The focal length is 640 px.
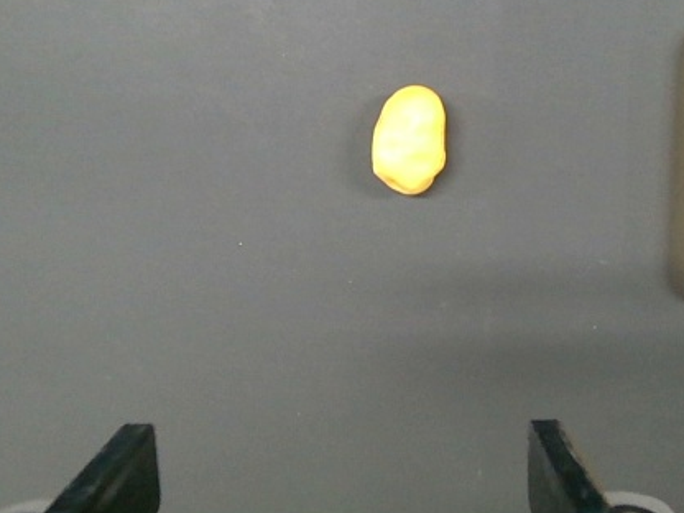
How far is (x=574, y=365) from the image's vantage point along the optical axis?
2.024 ft

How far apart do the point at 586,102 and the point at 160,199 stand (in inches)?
16.01

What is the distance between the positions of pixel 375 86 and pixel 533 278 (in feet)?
0.770

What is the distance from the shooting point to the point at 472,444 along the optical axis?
0.646 meters

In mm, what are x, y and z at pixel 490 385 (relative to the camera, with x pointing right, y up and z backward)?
(148, -127, -630)

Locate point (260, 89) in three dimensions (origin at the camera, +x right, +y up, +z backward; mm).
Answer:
(-74, 153, -582)

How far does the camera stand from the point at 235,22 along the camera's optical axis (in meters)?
0.570

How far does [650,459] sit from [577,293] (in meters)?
0.193

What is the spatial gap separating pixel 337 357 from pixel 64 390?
0.922ft

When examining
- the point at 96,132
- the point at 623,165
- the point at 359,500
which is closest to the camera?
the point at 623,165

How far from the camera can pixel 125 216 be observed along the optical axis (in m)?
0.622

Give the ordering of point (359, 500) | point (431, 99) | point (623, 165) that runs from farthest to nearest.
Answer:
point (359, 500), point (623, 165), point (431, 99)

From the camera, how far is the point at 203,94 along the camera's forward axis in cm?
58.8

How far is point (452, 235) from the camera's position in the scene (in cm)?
59.9

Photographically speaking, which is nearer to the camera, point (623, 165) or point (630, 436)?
point (623, 165)

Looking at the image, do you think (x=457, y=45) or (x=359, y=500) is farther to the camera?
(x=359, y=500)

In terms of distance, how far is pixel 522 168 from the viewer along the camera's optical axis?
577 mm

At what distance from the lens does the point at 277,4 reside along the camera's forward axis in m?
0.563

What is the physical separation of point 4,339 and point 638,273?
2.061 feet

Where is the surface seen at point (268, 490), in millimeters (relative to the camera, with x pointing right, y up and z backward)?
(-74, -242, -678)

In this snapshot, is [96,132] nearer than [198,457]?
Yes

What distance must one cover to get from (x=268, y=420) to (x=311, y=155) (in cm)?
27.1

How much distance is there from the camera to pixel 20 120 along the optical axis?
61.0 cm
